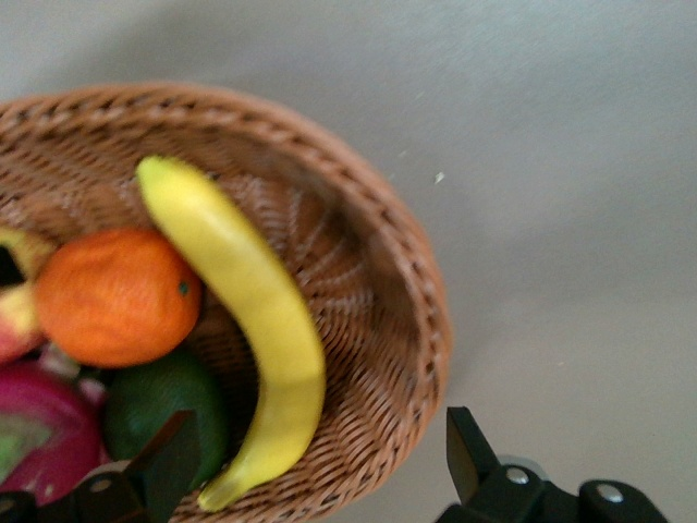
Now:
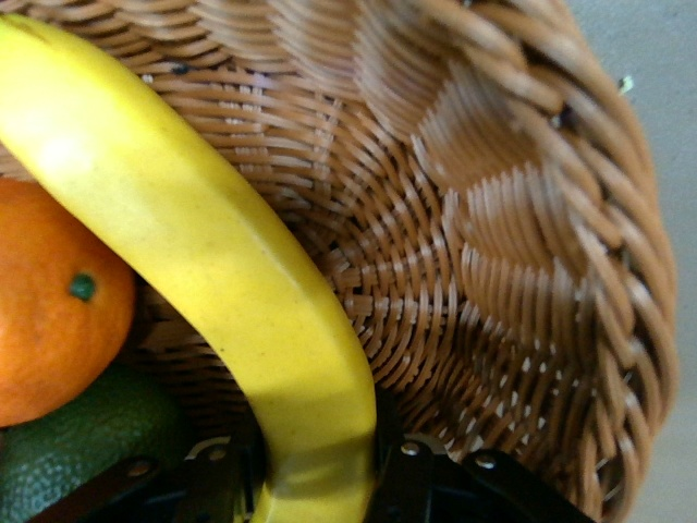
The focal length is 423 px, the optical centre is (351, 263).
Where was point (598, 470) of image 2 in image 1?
[425, 366]
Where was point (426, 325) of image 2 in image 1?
[356, 314]
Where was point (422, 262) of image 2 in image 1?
[350, 277]
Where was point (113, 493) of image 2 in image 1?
on the gripper
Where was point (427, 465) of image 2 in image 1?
on the gripper
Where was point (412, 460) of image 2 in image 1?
on the gripper
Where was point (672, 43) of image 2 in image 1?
[456, 157]
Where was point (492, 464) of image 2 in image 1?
on the gripper
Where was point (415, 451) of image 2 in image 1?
on the gripper
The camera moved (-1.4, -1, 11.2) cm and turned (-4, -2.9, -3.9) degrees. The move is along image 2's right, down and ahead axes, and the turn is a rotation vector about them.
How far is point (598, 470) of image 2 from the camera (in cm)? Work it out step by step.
Same point in image 1: (425, 366)
Lens distortion: small
Corrected for the turn = (425, 366) rotated by (4, 2.9, 3.9) degrees = (440, 342)
Disparity in x = 440 − 598 = -158 px
Pixels from centre = 440 − 351 = 89 px
Depth = (focal length × move right − pixels from centre × move ahead) / disparity = (423 × (-1.4) − 89 × 11.2) / (-158) = (-592.2 − 996.8) / (-158) = -1589 / (-158) = 10.1 cm
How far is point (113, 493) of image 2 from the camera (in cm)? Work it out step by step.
Same point in image 1: it moves with the camera, so can't triangulate
Depth by eye ≈ 9.8 cm
